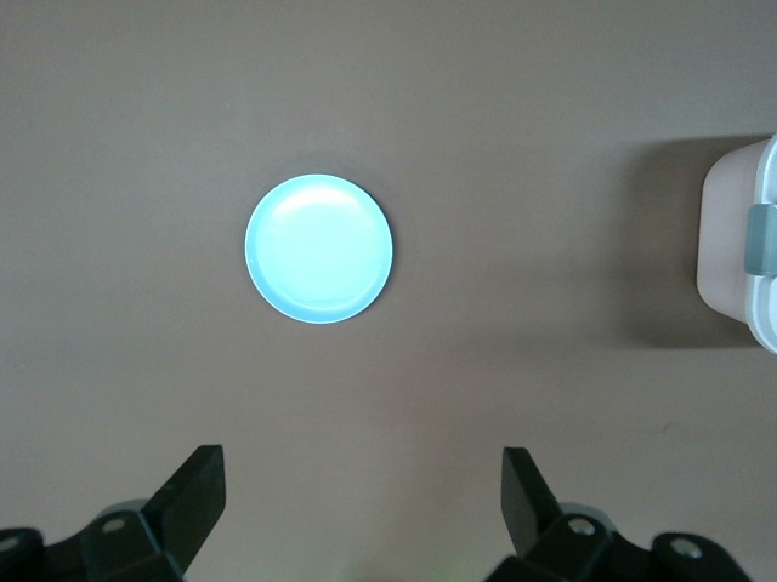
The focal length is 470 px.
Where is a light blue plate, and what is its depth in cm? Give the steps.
Location: (319, 249)
Edge pixels: (318, 175), (318, 323)
Size in pixels = 323 − 175 = 148 px
Physical size ≈ 18.5 cm
Depth = focal length × physical size / size in pixels = 470 × 18.5 / 148 = 58.8 cm
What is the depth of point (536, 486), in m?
0.124
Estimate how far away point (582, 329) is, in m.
0.602
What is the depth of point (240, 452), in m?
0.656
